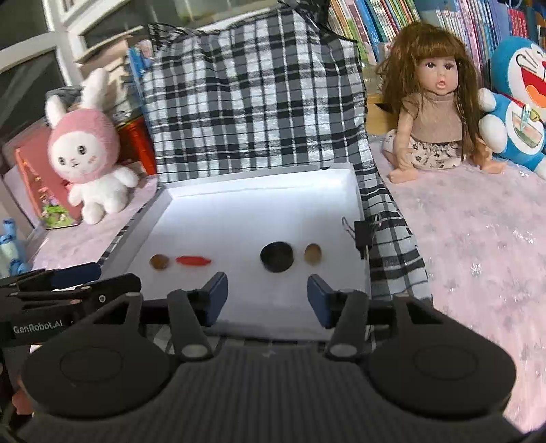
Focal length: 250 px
Q: So which is further, the doll near (x=440, y=112) or the pink table cover near (x=478, y=238)?
A: the doll
Q: Depth estimate for the point at (x=362, y=30), please. Report lengths in metres.
A: 0.354 meters
Q: depth check: the point at (x=192, y=251) beyond the point at (x=353, y=29)? Reply YES or NO.
A: NO
Q: Okay, the point at (x=478, y=176) versus the point at (x=351, y=316): which one's closer to the camera?
A: the point at (x=351, y=316)
Q: From the camera, how far is the point at (x=386, y=258) in metres?
A: 0.232 meters
Q: How far away does the point at (x=445, y=295) sit from the point where this was shot in metres?
A: 0.184 meters
Q: Between the point at (x=192, y=251) and the pink table cover near (x=478, y=238), what's the distance in metres?
A: 0.342 meters
